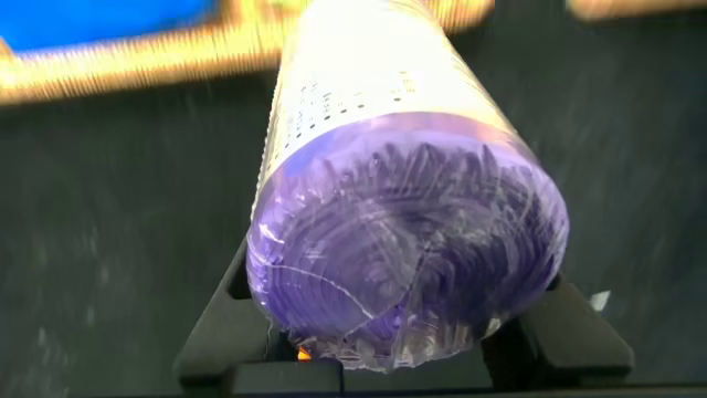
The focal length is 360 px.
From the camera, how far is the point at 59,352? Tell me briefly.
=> 276 millimetres or so.
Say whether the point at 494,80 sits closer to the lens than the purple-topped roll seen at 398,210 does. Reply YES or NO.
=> NO
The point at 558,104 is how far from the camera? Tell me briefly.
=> 296 millimetres or so.
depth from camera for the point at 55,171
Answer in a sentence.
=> It's about 249 millimetres away.
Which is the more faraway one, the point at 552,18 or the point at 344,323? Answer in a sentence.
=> The point at 552,18 is more distant.
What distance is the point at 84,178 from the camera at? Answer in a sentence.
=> Its depth is about 252 millimetres.
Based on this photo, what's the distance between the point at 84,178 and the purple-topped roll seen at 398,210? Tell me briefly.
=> Close to 276 millimetres.
